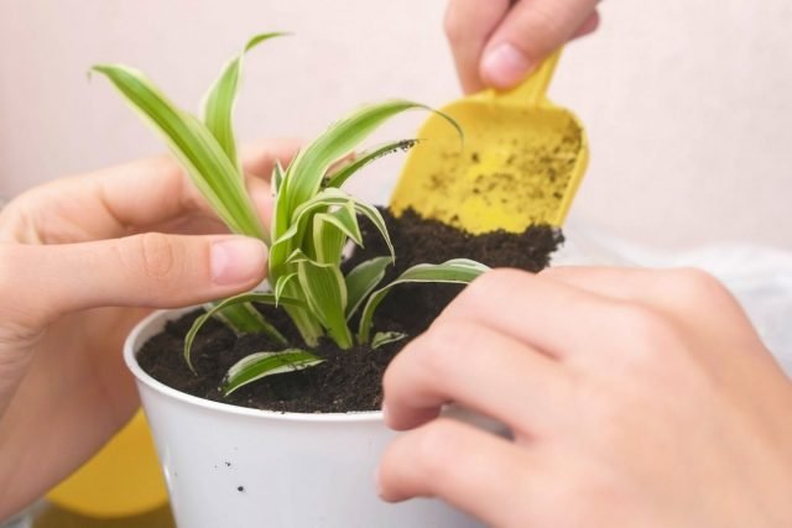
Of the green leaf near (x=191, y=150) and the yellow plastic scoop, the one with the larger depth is the yellow plastic scoop.
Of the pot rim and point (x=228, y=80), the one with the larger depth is point (x=228, y=80).
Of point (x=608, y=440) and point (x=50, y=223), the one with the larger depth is point (x=50, y=223).
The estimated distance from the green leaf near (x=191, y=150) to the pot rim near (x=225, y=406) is 9.6 cm.
